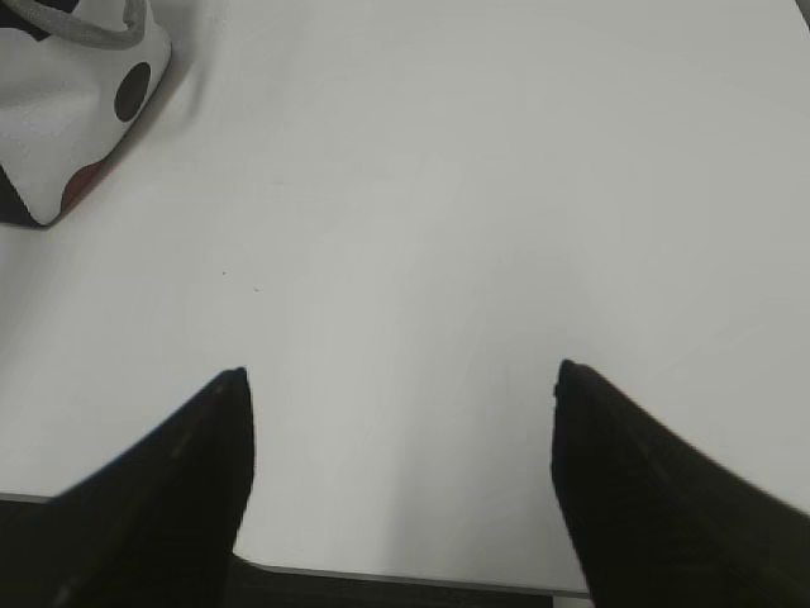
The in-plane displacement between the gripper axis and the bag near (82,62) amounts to 20.6 centimetres to the left and 3.3 centimetres up.
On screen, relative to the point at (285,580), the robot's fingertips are higher.
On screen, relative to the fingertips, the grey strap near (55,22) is higher.
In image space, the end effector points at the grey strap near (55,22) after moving up.
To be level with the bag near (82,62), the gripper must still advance 34.7 centimetres.
